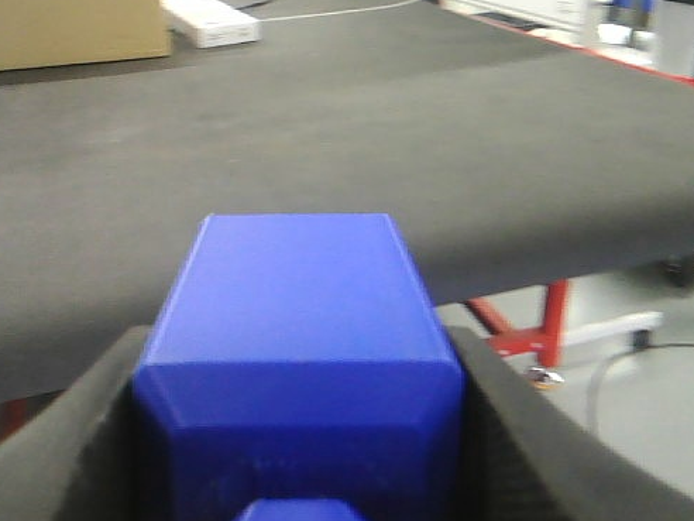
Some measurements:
60 cm: is the conveyor at (294, 132) farther than that from the camera? Yes.
76 cm: is the flat white box at (209, 19) farther than that from the camera? Yes.
30 cm: is the spot at (501, 280) farther than that from the camera? Yes.
40 cm: is the spot at (86, 276) farther than that from the camera? Yes.
60 cm: is the spot at (23, 127) farther than that from the camera? Yes.
